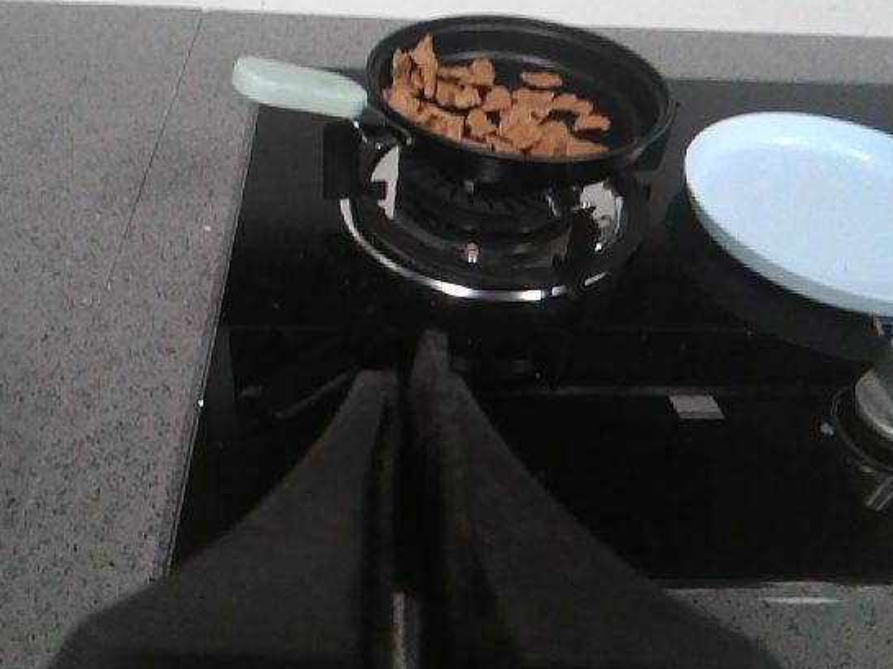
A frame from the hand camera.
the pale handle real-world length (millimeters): 64
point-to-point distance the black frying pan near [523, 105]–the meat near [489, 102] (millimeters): 21
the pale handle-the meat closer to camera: pale handle
